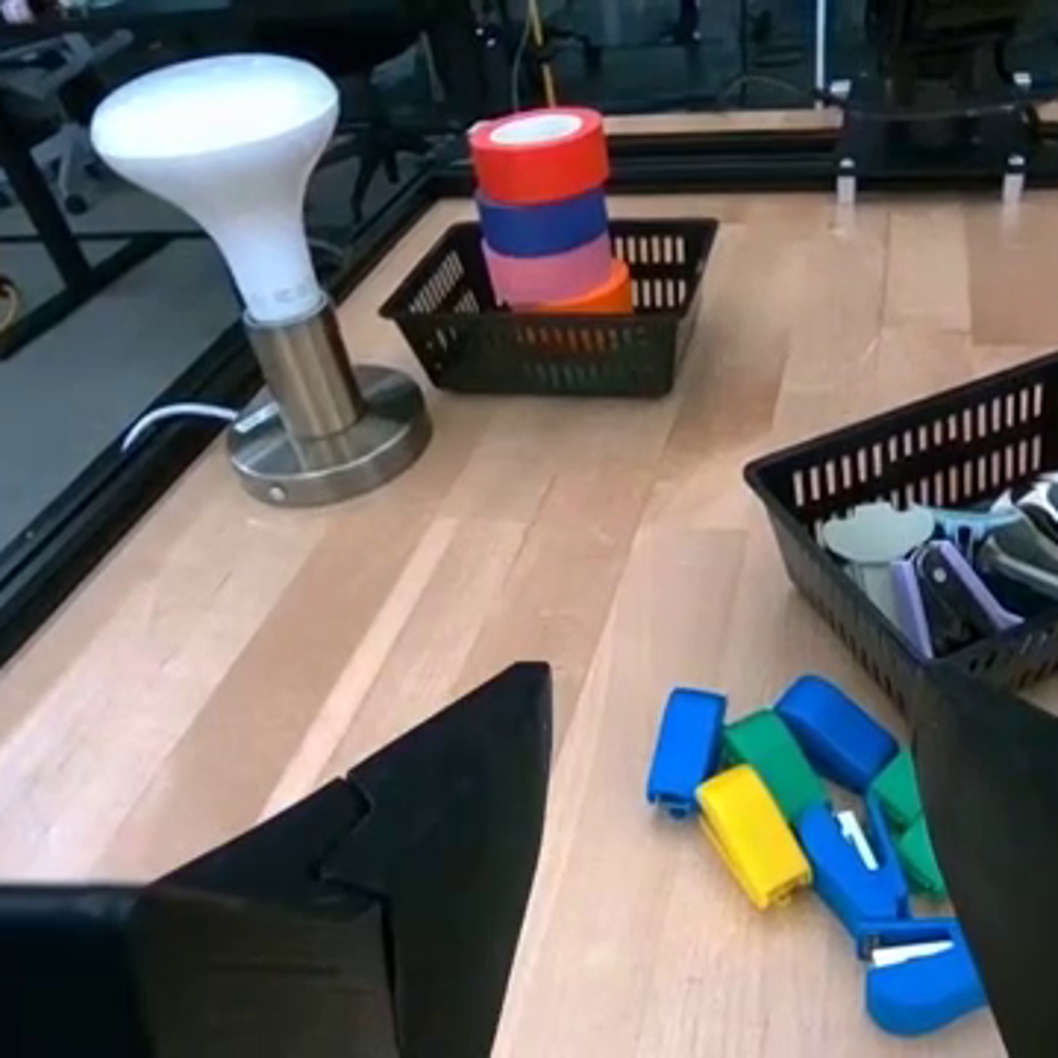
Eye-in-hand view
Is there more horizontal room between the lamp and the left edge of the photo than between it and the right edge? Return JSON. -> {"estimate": "no"}
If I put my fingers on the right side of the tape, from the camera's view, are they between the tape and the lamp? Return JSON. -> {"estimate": "no"}
